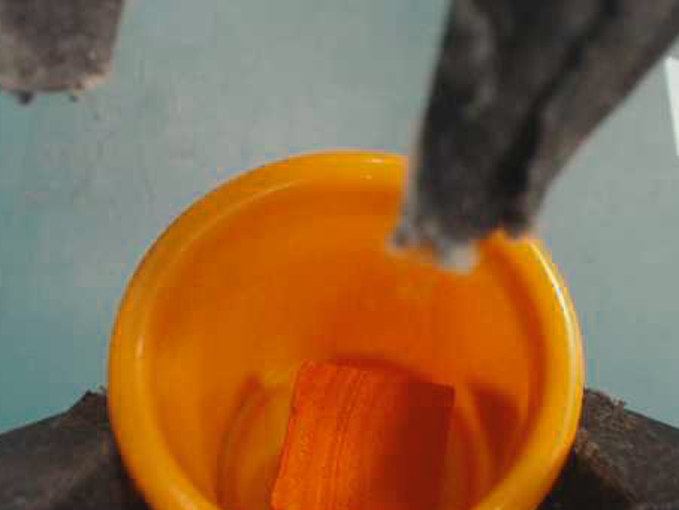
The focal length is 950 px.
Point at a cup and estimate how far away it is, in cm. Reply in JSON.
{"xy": [204, 316], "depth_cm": 13.0}
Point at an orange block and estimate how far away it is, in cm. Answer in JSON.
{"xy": [361, 450], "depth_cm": 13.5}
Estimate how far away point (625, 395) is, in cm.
24.5
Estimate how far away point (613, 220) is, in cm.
26.5
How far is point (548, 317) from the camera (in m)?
0.115
